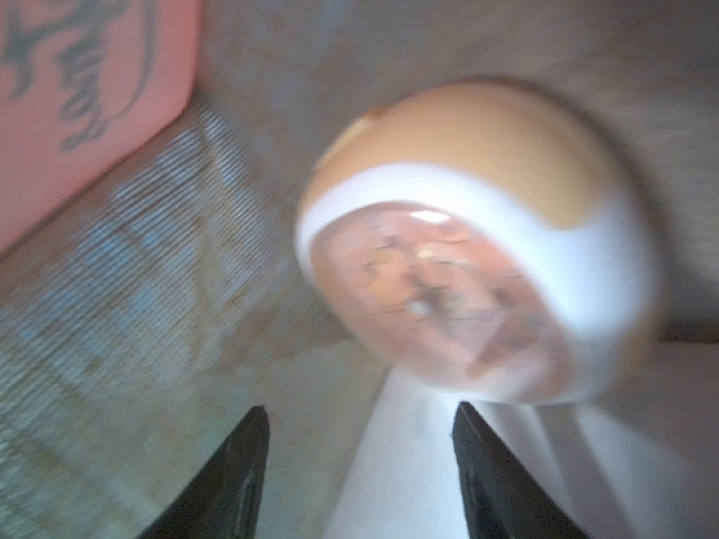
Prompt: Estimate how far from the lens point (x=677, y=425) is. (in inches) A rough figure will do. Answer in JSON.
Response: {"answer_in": 3}

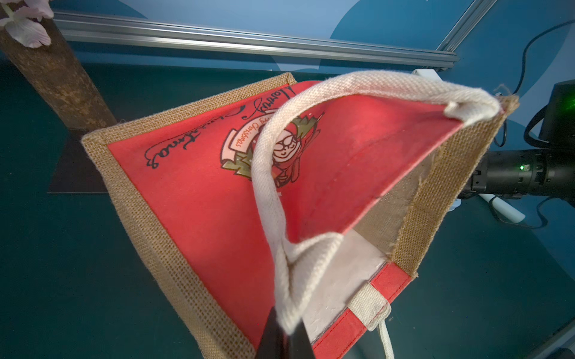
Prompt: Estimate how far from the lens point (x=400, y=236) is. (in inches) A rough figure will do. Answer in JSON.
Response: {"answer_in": 8}

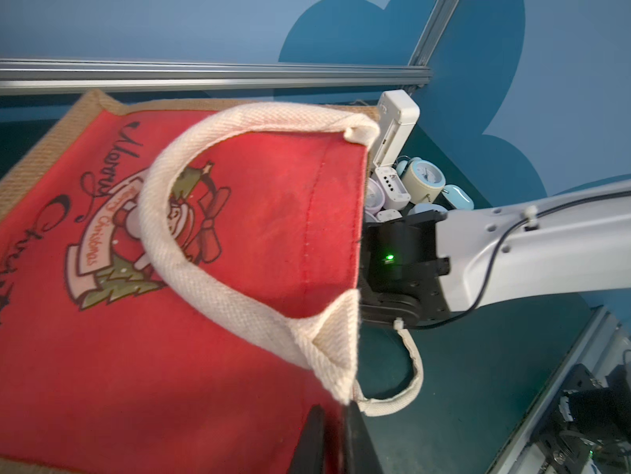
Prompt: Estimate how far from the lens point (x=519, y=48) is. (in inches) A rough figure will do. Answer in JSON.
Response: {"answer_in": 21}

